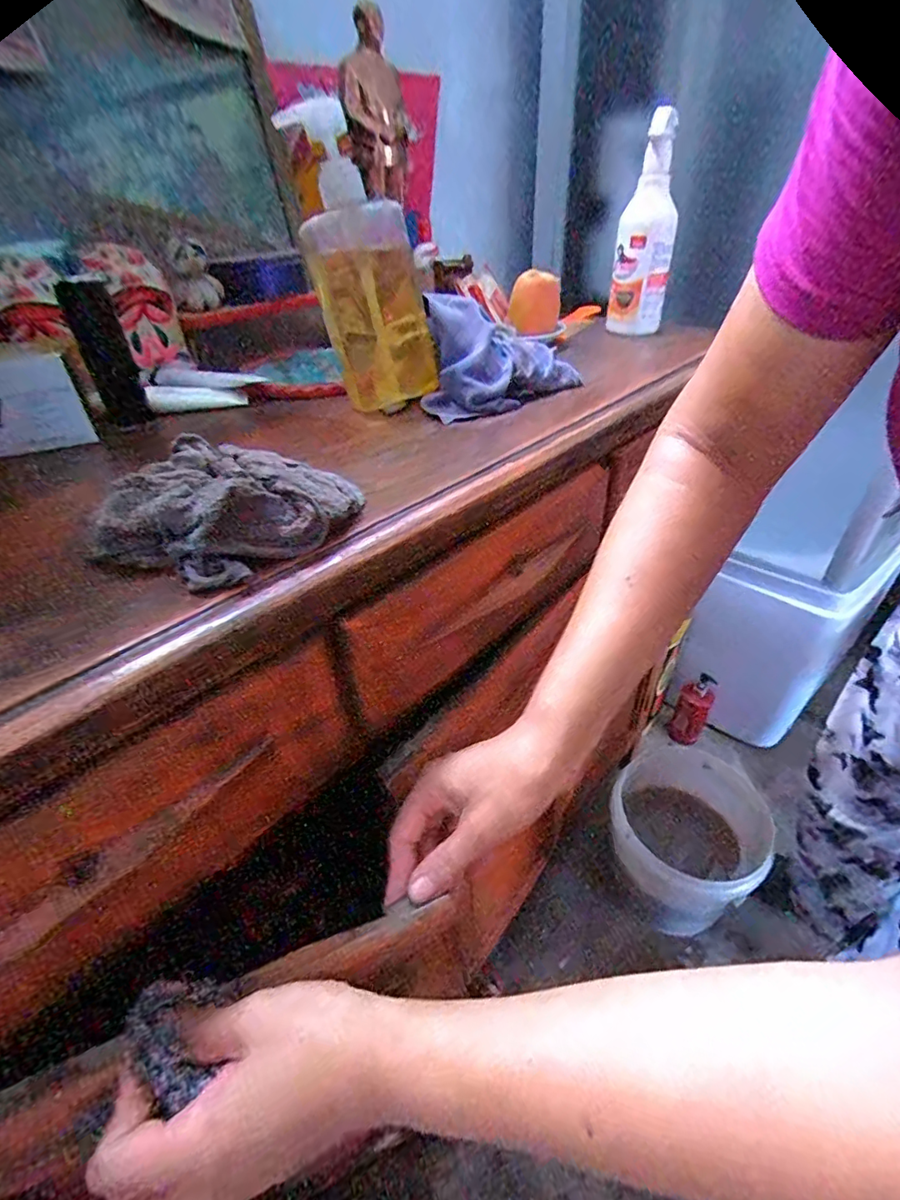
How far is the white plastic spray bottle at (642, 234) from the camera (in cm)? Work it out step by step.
Endpoints: (667, 105), (630, 336)
Physical size ~ 29.2 cm
Size in pixels = sqrt((667 - 630)**2 + (336 - 105)**2) = 234 px
Focal length ~ 530 px
Distance from the camera = focal length * physical size / size in pixels = 530 * 29.2 / 234 = 66.1 cm
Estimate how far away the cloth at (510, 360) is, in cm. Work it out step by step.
Endpoints: (438, 377), (581, 377)
Physical size ~ 14.0 cm
Size in pixels = 581 - 438 = 143 px
Distance from the camera = focal length * physical size / size in pixels = 530 * 14.0 / 143 = 51.9 cm
